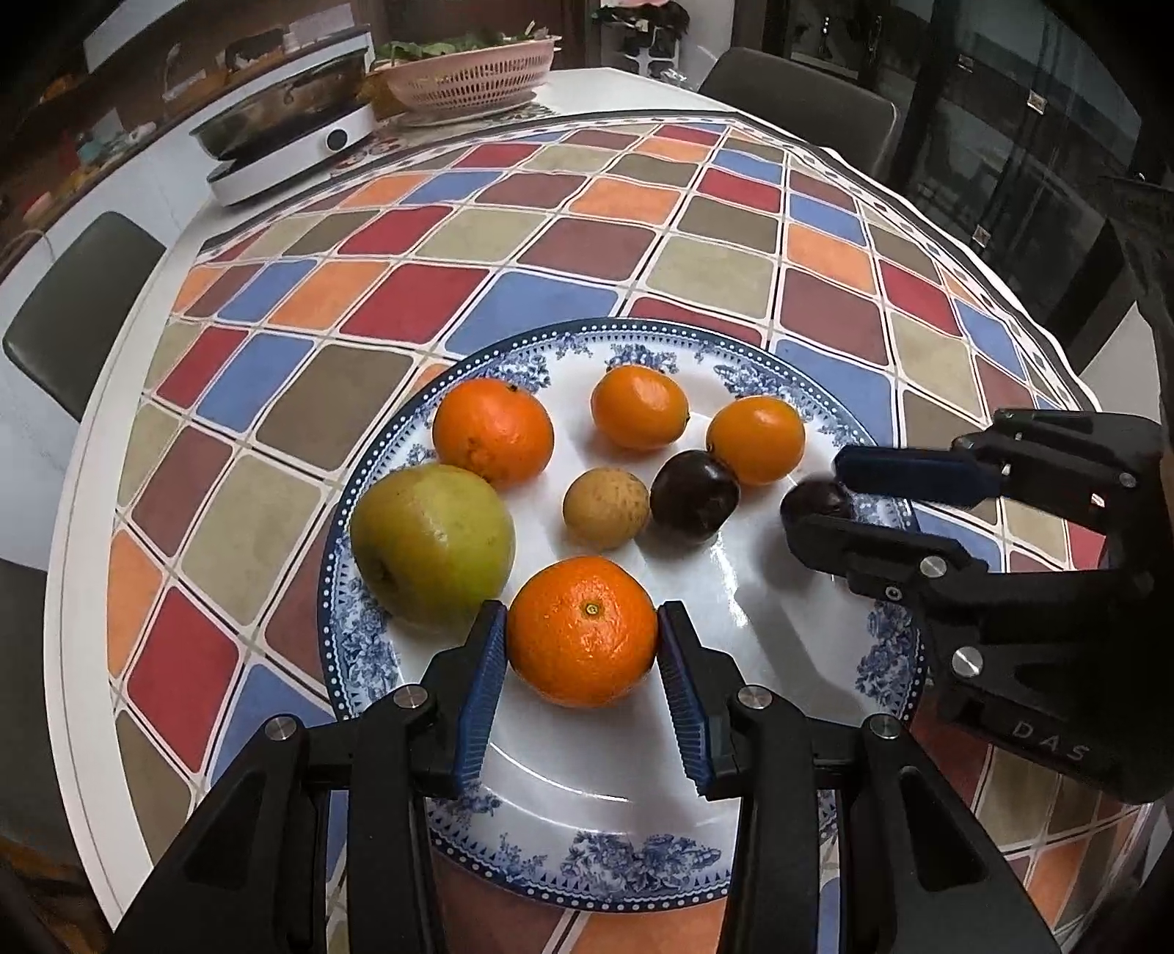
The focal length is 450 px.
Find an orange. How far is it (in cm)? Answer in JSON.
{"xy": [583, 632], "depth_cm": 9.9}
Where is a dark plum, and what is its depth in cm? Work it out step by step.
Pixel: (695, 490)
Opposite edges: (666, 529), (719, 461)
Apparent size = √((719 - 666)² + (529 - 461)²) = 86 px
Real size ≈ 2.7 cm
Depth = focal length · real size / apparent size = 450 · 2.7 / 86 = 14.1 cm
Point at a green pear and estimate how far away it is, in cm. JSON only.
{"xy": [431, 547], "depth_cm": 10.8}
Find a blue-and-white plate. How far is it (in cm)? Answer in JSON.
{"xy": [762, 610], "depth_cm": 13.8}
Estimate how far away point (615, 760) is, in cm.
11.7
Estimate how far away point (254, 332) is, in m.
0.222
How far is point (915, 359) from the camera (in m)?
0.200
